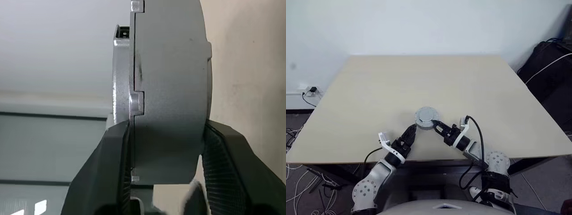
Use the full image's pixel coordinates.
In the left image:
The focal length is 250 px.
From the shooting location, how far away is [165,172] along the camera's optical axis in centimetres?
9.9

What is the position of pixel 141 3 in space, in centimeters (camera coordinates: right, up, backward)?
(-0.1, 4.1, -9.8)

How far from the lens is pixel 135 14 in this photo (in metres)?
0.095

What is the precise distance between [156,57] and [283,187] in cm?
5.4

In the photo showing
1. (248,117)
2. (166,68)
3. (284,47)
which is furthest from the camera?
(248,117)

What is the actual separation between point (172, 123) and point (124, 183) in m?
0.030

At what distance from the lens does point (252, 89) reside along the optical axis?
208mm

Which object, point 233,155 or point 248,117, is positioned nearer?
point 233,155

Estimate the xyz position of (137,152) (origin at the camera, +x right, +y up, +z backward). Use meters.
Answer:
(-0.002, -0.016, -0.092)

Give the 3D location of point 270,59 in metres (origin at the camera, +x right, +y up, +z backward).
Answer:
(0.093, 0.035, -0.185)

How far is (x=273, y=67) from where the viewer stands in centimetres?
18.1

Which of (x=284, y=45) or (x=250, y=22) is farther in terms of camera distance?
(x=250, y=22)

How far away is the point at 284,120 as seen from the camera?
167 millimetres

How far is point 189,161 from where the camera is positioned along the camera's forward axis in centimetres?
9.6

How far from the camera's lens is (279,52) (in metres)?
0.174

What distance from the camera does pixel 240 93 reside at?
8.90 inches

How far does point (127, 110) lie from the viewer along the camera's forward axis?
93mm

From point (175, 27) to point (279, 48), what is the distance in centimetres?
11.7

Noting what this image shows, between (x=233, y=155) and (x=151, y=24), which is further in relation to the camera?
(x=151, y=24)

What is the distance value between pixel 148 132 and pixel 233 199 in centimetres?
3.4

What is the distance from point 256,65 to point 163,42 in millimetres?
142

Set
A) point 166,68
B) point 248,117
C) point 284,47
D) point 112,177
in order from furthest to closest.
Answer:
point 248,117
point 284,47
point 166,68
point 112,177

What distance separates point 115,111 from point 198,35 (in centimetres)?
4.2
